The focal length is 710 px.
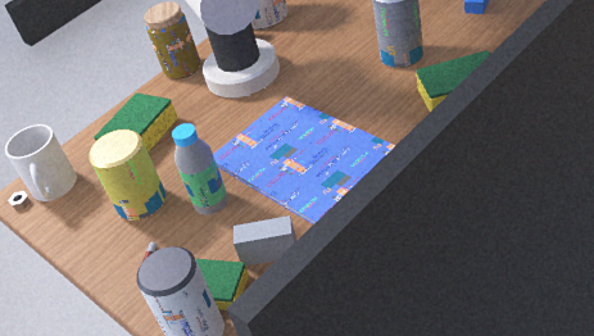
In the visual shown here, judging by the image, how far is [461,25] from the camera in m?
1.163

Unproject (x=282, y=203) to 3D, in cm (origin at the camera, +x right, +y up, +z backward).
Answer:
(-1.9, -4.7, -94.2)

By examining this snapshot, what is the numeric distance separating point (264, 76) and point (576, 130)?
0.515 meters

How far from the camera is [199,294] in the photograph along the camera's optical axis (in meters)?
0.746

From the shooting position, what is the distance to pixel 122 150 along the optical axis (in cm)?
92.0

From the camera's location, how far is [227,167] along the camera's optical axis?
1009mm

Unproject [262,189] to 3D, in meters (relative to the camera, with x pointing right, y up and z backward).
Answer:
(-0.047, -0.029, -0.962)

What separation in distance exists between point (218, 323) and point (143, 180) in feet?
0.805

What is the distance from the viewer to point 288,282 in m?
0.467

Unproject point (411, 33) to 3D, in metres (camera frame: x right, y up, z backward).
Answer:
(0.167, 0.198, -1.070)

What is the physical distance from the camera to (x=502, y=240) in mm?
719

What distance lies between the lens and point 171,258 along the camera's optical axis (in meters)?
0.747

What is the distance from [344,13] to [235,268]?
23.16 inches

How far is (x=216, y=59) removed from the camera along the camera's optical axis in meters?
1.140

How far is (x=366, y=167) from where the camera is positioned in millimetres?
954
